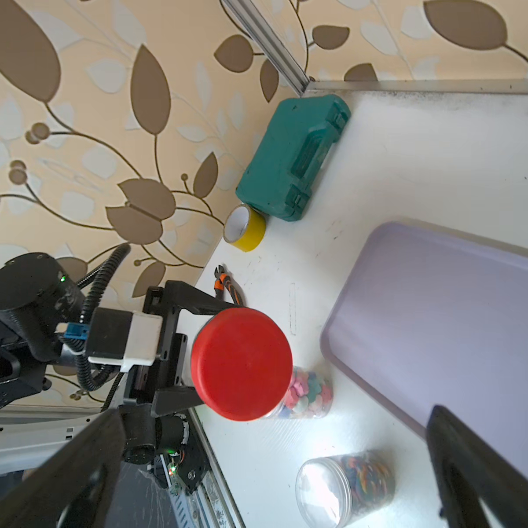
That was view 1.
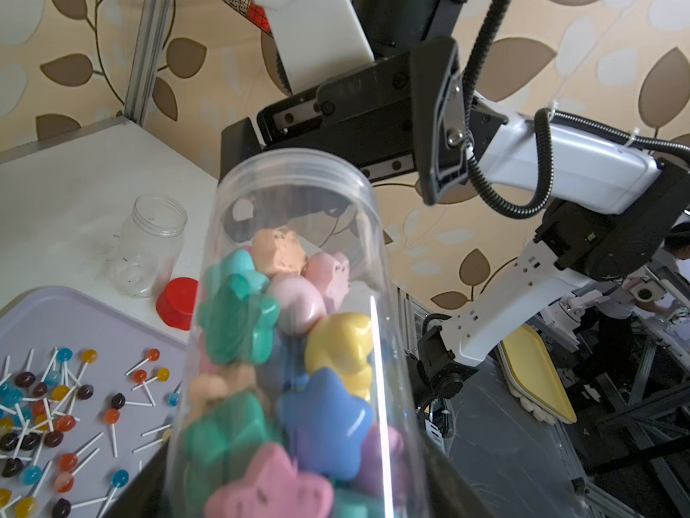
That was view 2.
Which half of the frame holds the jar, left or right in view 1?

Right

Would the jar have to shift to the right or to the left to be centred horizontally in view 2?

Right

